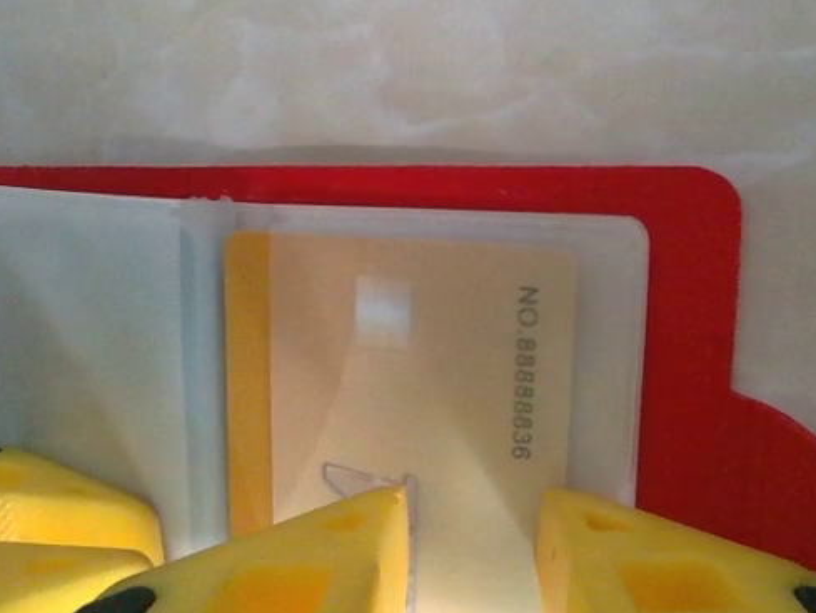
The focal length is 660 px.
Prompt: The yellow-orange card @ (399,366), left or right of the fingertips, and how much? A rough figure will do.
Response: 1 centimetre left

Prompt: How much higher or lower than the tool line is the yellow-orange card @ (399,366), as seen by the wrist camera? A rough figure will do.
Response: 2 centimetres up

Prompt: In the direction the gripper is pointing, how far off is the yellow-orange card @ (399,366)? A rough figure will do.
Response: 1 centimetre

